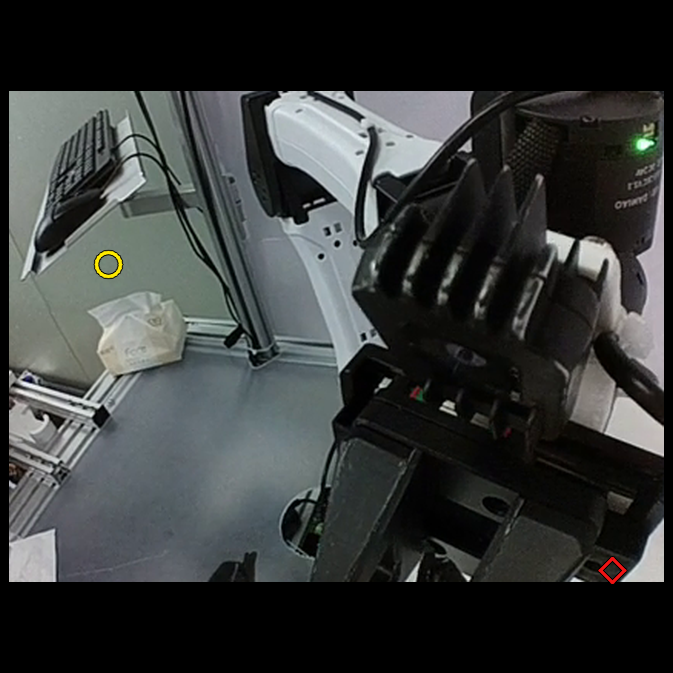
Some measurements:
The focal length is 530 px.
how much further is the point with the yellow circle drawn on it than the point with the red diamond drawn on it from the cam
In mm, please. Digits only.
1292
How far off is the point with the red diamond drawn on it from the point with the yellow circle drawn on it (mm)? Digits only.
1511
